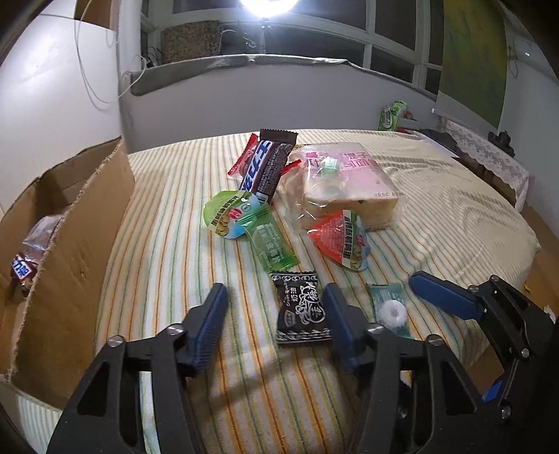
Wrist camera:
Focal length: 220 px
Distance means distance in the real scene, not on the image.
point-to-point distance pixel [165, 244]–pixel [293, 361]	11.9 cm
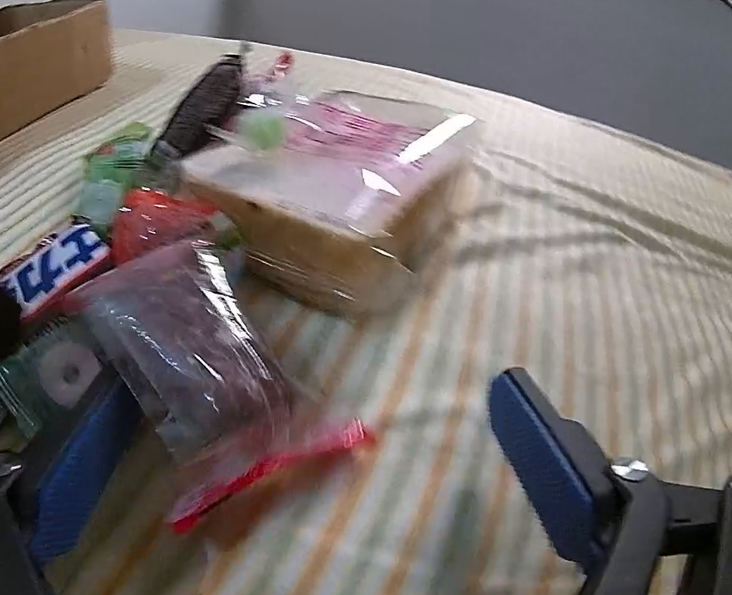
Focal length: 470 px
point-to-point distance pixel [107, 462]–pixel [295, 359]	6.4 cm
